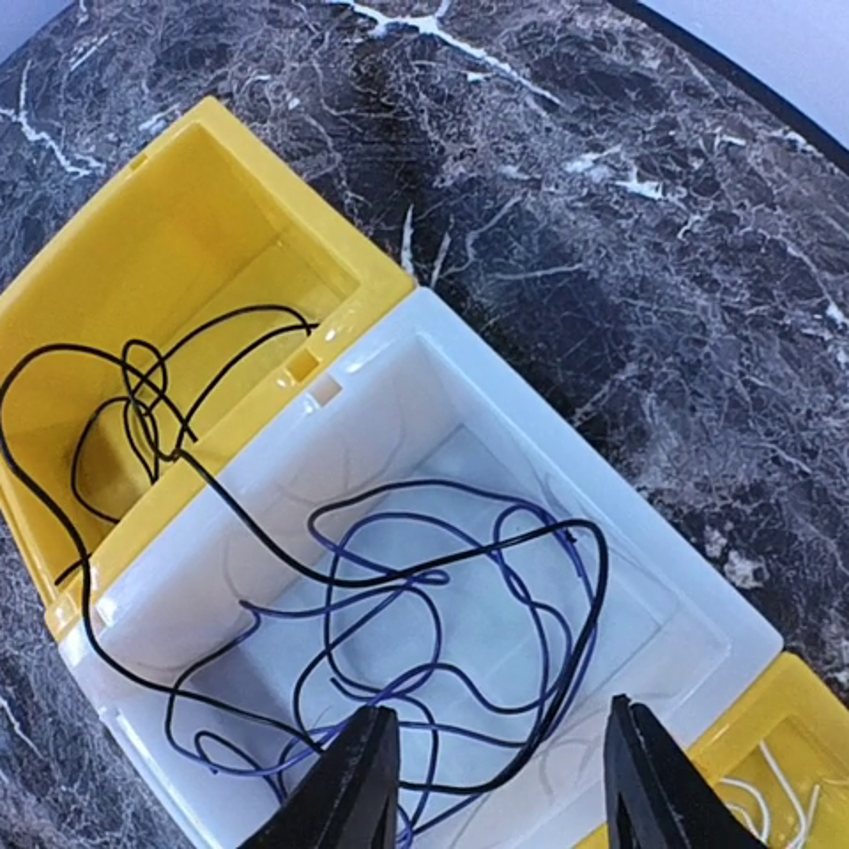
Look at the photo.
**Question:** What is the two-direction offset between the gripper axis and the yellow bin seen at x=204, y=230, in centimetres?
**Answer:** Left: 11.5 centimetres, then up: 6.6 centimetres

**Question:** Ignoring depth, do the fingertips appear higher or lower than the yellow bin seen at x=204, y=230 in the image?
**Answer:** Lower

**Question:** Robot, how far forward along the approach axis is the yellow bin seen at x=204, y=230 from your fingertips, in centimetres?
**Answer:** 15.7 centimetres

